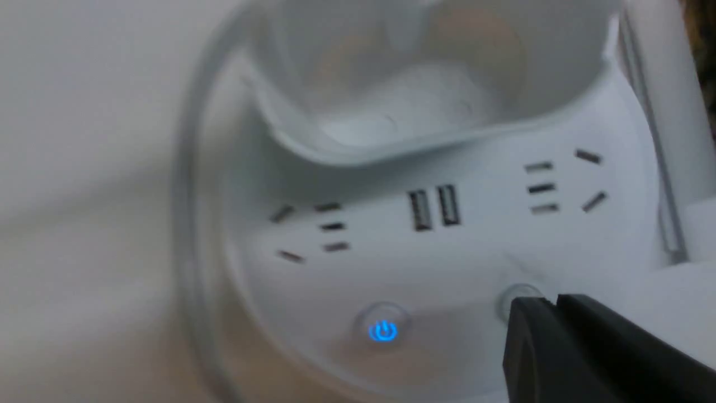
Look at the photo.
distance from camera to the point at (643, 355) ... 9.2 cm
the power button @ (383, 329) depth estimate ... 15.6 cm
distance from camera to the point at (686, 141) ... 17.2 cm
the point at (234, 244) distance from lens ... 15.9 cm
